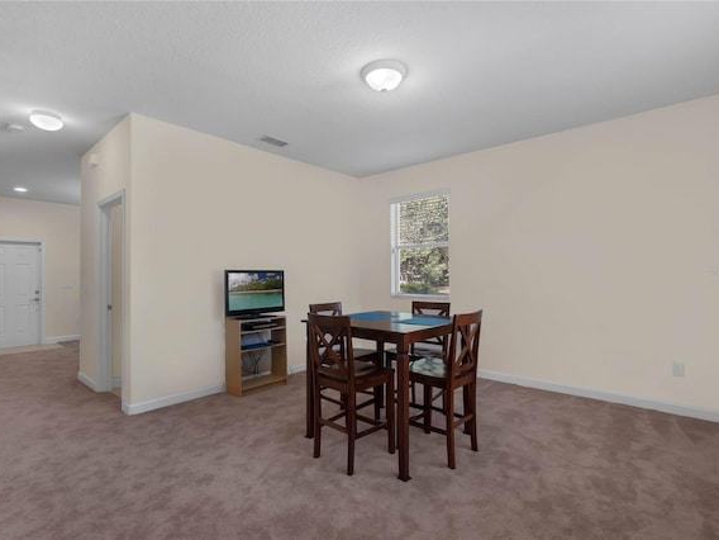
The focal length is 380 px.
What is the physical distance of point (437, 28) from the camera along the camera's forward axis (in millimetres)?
2288

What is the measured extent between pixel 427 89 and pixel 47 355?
6.77 meters

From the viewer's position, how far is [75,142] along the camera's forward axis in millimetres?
4082

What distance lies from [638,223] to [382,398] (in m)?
2.84

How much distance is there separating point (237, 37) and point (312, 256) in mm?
3062

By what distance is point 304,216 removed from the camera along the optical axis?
503 centimetres

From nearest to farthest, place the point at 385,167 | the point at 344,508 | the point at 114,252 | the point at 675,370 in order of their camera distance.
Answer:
the point at 344,508
the point at 675,370
the point at 114,252
the point at 385,167

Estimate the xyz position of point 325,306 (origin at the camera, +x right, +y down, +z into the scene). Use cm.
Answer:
(-31, 33, 345)

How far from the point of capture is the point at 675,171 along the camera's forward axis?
11.2ft

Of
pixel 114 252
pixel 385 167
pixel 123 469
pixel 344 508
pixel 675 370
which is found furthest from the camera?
pixel 385 167

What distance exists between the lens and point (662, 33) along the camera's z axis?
2.39m

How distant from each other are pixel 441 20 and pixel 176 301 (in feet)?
10.6

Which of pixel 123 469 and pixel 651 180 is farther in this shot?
pixel 651 180

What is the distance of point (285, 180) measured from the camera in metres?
4.78

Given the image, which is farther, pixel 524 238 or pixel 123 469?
pixel 524 238

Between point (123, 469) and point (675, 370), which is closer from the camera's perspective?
point (123, 469)

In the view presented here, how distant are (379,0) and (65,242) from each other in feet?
25.8

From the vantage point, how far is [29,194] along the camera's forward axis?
6482 mm

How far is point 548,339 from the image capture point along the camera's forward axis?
407 centimetres

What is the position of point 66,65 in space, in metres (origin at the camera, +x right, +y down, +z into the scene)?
(-2.05, -1.43, 2.60)

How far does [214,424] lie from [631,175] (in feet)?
14.2

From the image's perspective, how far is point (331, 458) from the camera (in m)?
2.53

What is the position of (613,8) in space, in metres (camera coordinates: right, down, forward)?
(1.41, -1.45, 2.15)
